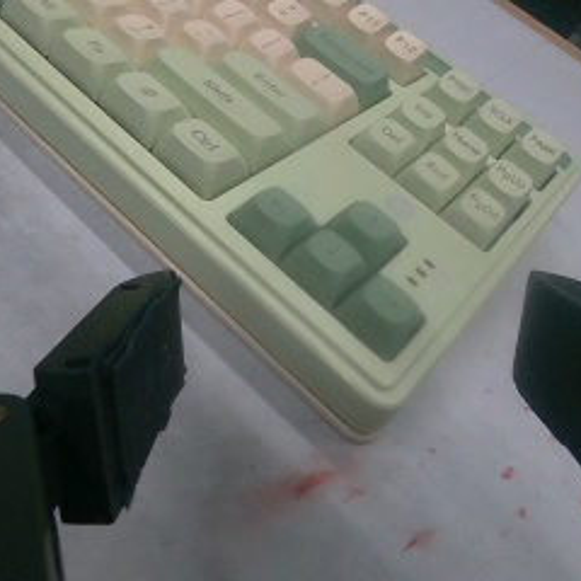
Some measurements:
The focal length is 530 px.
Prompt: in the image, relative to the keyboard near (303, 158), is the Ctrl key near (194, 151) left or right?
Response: Left.

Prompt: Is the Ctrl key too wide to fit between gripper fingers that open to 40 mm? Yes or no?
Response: No.

